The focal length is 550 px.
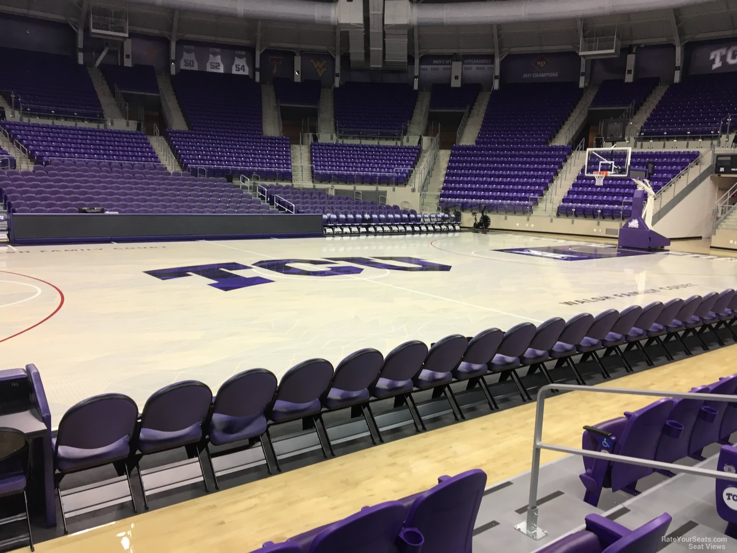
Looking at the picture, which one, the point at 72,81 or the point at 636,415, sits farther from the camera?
the point at 72,81

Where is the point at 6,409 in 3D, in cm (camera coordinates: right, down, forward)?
(-201, 74, 304)

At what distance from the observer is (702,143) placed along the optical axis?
21.4 m

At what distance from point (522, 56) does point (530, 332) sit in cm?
2783

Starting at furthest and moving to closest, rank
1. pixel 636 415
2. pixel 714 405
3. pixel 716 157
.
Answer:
pixel 716 157 → pixel 714 405 → pixel 636 415

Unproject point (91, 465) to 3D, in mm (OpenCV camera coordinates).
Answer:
(-1490, 1018, 2945)

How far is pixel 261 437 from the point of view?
11.7 feet

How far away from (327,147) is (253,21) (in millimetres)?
7382

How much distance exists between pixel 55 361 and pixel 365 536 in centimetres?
451

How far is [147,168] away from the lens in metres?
18.1

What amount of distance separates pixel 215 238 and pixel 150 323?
30.8ft

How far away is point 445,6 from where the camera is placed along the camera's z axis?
2459cm

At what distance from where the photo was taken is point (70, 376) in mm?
4879

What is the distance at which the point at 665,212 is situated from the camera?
19.3 meters

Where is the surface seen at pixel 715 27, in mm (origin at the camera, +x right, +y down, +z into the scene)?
(15242, -10912, 24016)

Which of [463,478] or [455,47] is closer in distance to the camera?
[463,478]

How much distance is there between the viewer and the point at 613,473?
2.86 metres

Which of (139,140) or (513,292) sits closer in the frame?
(513,292)

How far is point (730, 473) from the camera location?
7.24ft

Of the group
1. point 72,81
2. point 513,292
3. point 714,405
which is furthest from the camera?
point 72,81

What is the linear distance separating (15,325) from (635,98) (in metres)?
27.0

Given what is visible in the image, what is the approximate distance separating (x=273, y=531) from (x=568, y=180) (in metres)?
22.6

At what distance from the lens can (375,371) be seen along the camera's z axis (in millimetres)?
3973
